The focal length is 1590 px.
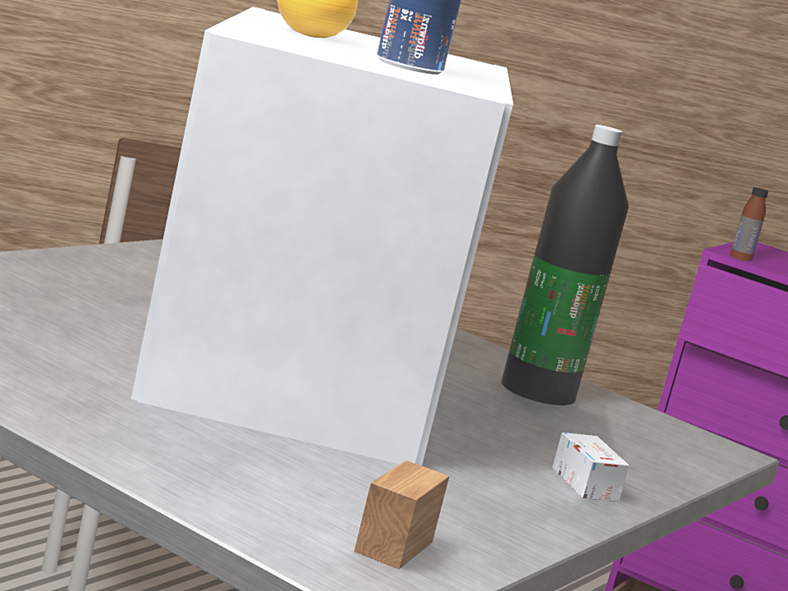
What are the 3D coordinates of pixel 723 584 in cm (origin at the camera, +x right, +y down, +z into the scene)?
(64.8, 56.9, 313.4)

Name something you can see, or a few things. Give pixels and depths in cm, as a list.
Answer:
- block (400, 514): 125.8 cm

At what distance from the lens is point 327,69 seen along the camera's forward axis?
4.624 feet

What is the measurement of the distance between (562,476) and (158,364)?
408 mm

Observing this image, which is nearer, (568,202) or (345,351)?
(345,351)

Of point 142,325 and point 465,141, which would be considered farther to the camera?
point 142,325

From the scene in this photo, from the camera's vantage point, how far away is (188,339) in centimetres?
147.6

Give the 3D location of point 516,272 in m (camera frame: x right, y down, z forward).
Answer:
(0.325, -0.062, 4.215)

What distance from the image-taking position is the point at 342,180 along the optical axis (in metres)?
1.43

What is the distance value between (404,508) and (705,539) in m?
2.00

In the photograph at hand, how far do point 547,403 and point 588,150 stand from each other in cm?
28.6

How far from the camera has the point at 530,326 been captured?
1779 millimetres

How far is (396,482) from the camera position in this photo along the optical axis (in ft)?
4.19

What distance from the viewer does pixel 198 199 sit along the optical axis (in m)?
1.44

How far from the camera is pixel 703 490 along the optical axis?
162.7 centimetres

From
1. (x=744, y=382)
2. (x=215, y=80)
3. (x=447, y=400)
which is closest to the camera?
(x=215, y=80)

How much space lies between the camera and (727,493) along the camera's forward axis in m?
1.67

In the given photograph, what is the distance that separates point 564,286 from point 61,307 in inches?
21.57
